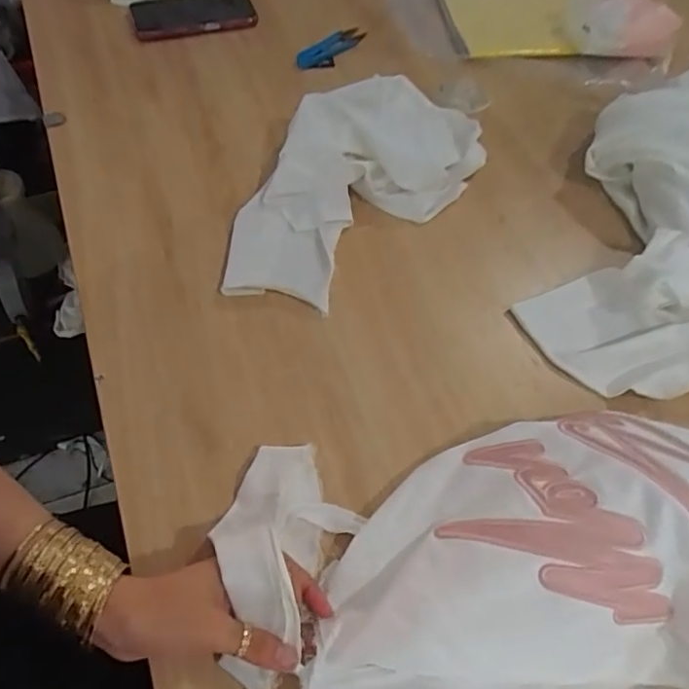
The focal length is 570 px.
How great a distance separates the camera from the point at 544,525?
0.406 metres

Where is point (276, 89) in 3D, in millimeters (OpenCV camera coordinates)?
(-86, -322, 700)

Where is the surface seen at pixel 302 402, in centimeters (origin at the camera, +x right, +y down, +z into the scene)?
(-3.8, 5.1, 50.5)

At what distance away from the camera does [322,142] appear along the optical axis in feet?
1.881

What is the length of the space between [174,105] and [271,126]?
15.8cm

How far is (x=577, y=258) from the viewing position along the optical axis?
597mm

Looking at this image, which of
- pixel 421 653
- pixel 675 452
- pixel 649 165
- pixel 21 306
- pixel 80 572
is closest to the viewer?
pixel 80 572

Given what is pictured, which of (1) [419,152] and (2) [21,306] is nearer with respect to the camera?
(1) [419,152]

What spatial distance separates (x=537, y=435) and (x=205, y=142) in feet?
1.650

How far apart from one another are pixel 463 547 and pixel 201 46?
0.690 m

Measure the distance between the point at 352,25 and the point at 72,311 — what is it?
0.607 m

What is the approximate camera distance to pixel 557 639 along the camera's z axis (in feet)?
1.268

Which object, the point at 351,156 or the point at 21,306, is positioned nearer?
the point at 351,156

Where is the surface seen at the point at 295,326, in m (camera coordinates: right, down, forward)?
(-0.047, -0.017, 0.534)

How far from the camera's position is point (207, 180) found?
2.079 feet

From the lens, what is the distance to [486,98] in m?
0.711

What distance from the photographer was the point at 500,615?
387 mm

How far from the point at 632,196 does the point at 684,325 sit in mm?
177

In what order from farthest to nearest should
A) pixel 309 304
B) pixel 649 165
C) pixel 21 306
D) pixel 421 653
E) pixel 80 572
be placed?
pixel 21 306 > pixel 649 165 > pixel 309 304 > pixel 421 653 > pixel 80 572

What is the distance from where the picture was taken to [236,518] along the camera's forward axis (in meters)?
0.434

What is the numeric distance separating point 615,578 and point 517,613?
0.228ft

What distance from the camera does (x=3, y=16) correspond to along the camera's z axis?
998mm
